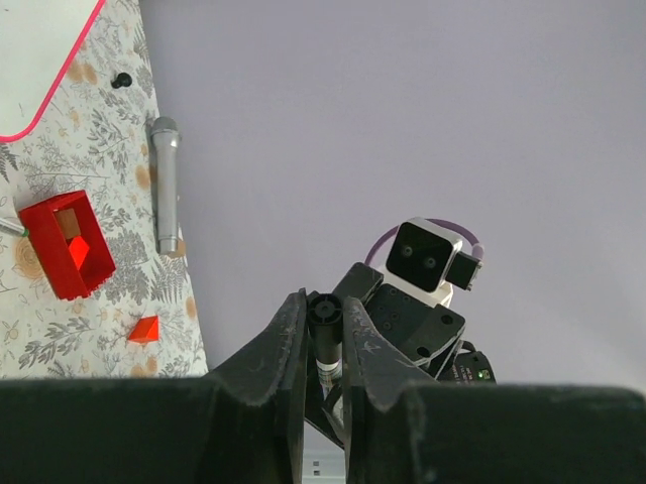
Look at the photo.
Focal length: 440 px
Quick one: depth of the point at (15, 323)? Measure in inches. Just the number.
15.1
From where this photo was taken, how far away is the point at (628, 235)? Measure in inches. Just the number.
30.1
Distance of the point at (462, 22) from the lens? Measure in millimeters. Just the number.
766
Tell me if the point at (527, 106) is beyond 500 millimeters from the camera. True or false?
true
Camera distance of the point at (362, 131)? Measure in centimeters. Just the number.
78.9
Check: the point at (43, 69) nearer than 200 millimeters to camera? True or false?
false
